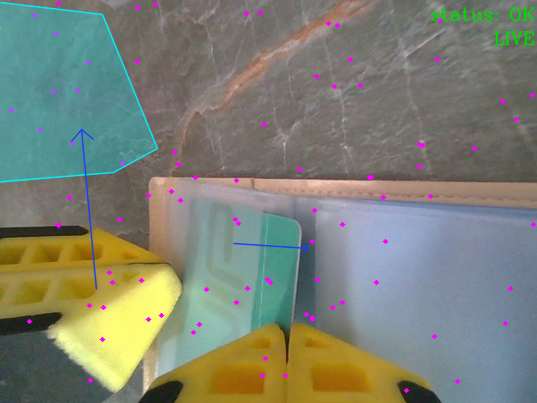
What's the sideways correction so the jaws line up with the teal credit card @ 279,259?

left by 0.3 centimetres

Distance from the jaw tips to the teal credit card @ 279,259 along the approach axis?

about 1.3 centimetres

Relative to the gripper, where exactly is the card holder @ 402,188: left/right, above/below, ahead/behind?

right by 2.7 centimetres, up by 4.1 centimetres, forward by 0.8 centimetres

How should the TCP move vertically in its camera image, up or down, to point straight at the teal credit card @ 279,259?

up

